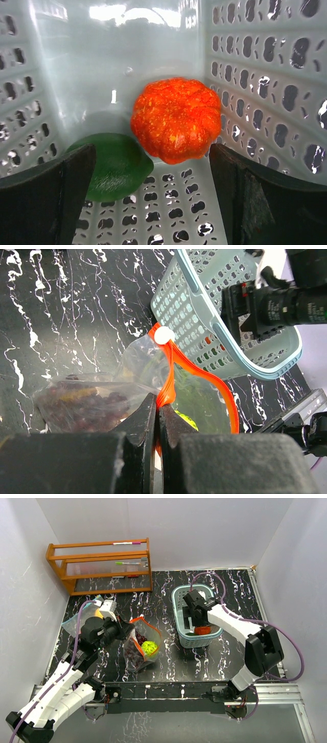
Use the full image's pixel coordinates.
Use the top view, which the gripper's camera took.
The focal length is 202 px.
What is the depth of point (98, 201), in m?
0.180
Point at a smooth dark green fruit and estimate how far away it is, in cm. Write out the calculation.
Position in the image: (115, 165)
Opposite edges: (99, 133), (126, 196)
Size in pixels = √((126 − 99)² + (196 − 133)²) = 69 px
True size ≈ 6.6 cm
Depth = focal length × true size ÷ size in pixels = 202 × 6.6 ÷ 69 = 19.3 cm
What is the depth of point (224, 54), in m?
0.170
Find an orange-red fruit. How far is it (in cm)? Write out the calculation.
Position in the image: (176, 119)
Opposite edges: (130, 121), (221, 121)
Size in pixels = 221 − 130 = 91 px
True size ≈ 7.8 cm
Depth = focal length × true size ÷ size in pixels = 202 × 7.8 ÷ 91 = 17.3 cm
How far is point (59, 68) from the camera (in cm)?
18.7
